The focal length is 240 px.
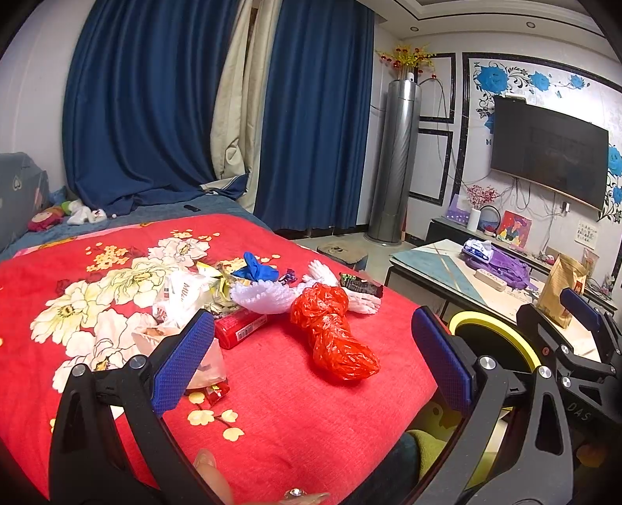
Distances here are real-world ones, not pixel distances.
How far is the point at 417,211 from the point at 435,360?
2693 mm

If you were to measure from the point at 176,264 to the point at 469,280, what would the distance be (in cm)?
101.9

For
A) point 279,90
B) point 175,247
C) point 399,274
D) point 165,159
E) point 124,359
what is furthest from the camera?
point 279,90

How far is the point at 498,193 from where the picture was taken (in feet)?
5.48

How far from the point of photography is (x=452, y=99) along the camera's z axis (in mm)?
1817

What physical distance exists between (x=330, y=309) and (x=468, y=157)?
2419 mm

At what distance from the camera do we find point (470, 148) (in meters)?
1.83

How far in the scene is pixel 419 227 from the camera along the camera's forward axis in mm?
2486

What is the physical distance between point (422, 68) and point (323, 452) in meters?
3.16

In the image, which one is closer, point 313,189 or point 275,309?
point 275,309

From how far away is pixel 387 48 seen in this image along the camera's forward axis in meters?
1.93

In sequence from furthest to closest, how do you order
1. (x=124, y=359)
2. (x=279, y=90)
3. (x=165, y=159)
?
(x=279, y=90) → (x=165, y=159) → (x=124, y=359)

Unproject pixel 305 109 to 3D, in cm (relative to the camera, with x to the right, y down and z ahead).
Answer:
(-4.4, -120.8, 178.5)

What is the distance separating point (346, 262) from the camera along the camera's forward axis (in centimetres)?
140.9

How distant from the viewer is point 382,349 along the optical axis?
276 millimetres

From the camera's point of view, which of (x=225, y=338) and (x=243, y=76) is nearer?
(x=225, y=338)

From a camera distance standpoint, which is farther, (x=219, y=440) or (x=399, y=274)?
(x=399, y=274)

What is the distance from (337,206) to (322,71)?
1336mm

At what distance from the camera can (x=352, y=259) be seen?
144.4cm

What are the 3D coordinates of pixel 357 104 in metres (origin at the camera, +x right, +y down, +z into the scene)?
(0.443, -1.411, 1.970)

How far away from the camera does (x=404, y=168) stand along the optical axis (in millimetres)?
2218

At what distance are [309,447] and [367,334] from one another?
6.95 inches

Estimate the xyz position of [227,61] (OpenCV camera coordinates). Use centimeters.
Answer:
(-58.4, -132.9, 121.6)
